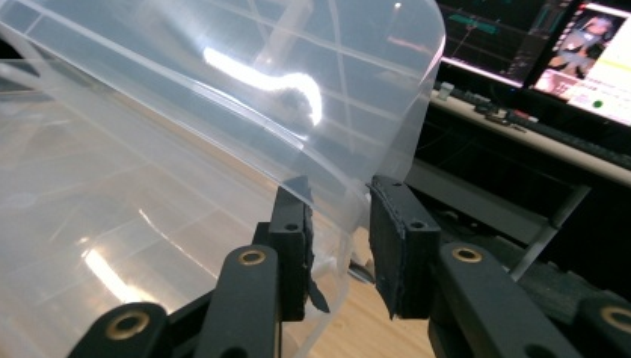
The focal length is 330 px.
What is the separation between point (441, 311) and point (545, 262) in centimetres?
229.5

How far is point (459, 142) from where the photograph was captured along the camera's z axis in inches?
70.08

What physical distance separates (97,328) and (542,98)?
66.16 inches

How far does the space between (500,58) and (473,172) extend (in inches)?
25.38

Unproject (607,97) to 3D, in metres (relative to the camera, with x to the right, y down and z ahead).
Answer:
(1.116, -0.312, 1.254)

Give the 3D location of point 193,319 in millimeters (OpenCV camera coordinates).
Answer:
(-23, 27, 63)

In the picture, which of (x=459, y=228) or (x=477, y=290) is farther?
(x=459, y=228)

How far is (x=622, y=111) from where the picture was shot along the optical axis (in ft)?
4.073

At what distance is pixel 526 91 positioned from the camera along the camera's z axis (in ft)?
4.549

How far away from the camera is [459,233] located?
1.936 m

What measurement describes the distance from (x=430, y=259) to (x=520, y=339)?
0.027 m

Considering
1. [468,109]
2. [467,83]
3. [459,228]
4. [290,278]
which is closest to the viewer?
[290,278]

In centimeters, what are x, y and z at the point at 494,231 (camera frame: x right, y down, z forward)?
(106.8, 31.6, 195.6)

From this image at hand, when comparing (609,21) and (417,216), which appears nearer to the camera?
(417,216)

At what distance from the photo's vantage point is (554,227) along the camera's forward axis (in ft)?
4.605

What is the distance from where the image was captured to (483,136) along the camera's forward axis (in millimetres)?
1022

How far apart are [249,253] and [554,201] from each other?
2.041m

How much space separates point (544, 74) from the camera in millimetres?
1338

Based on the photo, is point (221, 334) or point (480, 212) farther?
point (480, 212)

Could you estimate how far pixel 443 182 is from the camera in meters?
1.628

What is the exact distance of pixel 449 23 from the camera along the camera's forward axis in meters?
1.442

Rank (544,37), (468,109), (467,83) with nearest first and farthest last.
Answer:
(468,109) < (544,37) < (467,83)

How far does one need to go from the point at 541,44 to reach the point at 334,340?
4.990 feet
